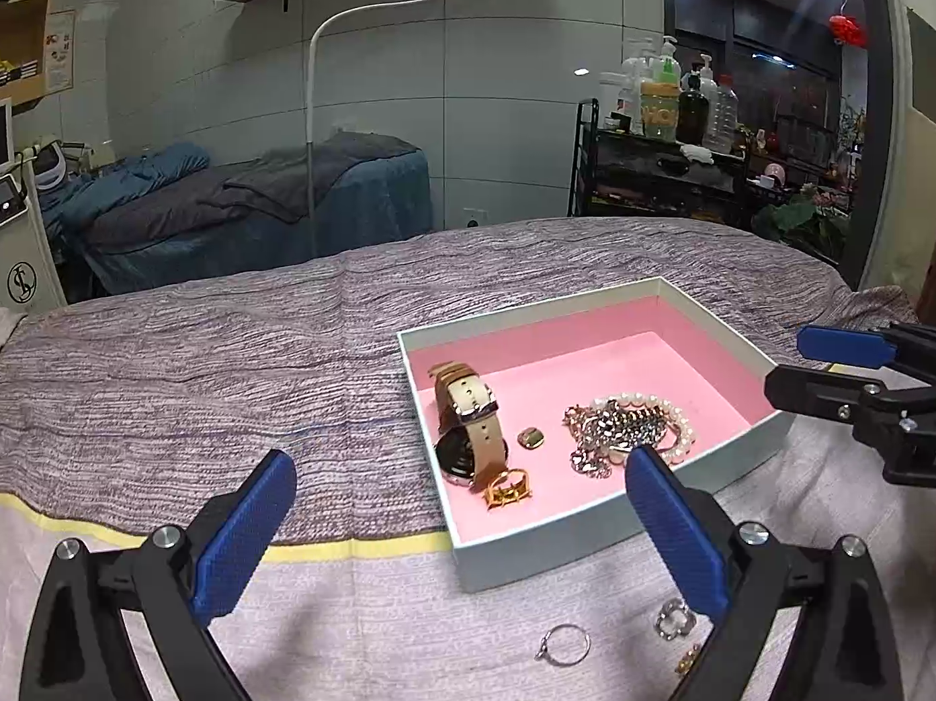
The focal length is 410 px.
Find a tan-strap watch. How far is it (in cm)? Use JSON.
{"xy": [465, 399], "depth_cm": 19.0}
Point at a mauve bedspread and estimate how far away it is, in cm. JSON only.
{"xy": [114, 415], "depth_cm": 24.5}
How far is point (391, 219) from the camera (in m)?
1.01
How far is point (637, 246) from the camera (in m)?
0.45
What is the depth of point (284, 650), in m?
0.13
